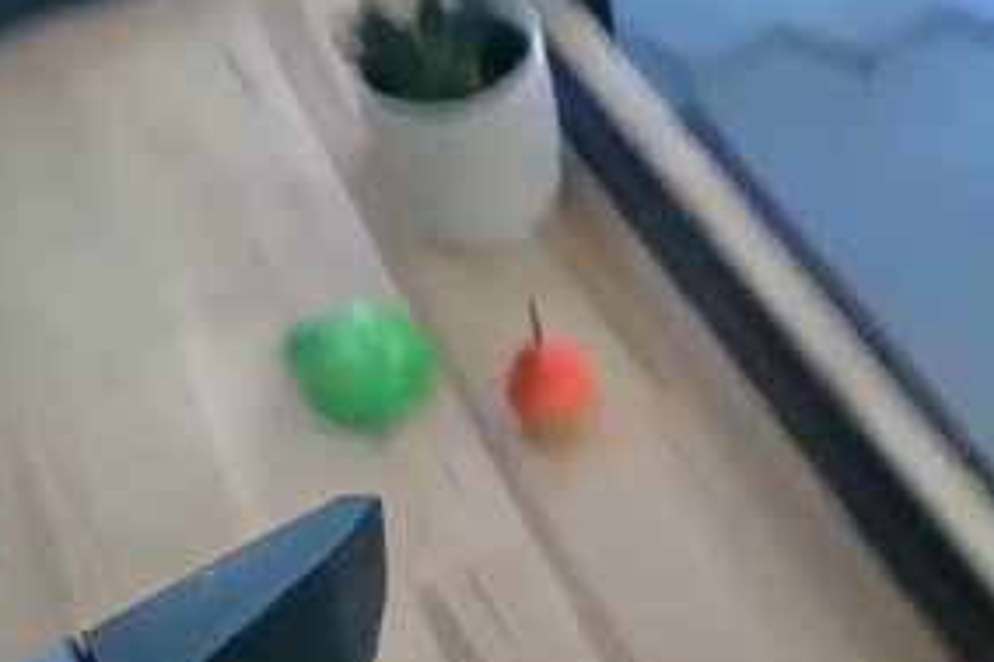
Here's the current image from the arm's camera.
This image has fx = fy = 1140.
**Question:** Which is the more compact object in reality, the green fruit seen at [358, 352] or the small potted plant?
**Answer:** The green fruit

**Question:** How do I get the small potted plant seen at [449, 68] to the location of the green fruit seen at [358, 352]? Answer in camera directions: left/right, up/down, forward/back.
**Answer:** 0.031m left, 0.108m down, 0.012m back

